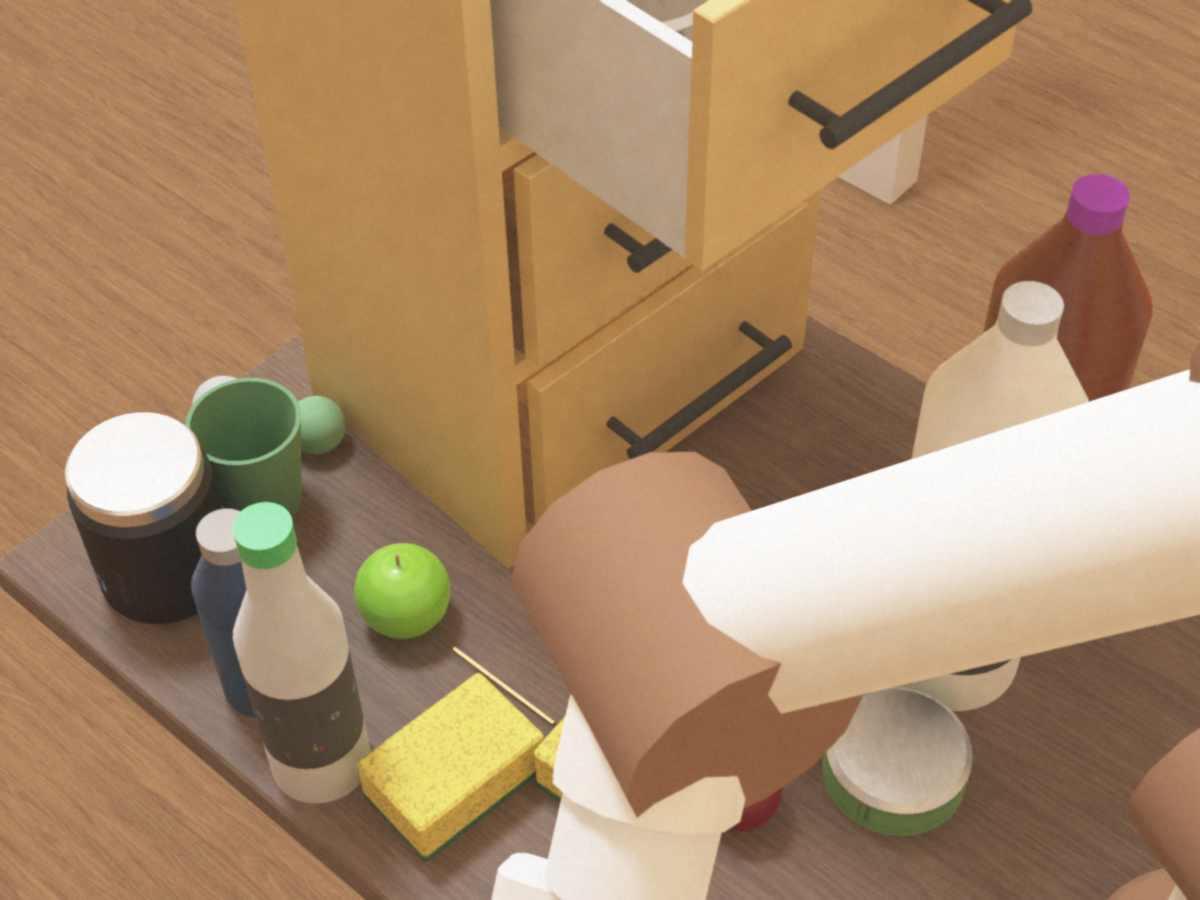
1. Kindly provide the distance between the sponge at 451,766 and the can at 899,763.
I'd say 259 mm.
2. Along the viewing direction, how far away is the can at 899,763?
The can at 899,763 sits about 1043 mm away.
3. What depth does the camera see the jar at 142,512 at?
About 1067 mm from the camera.
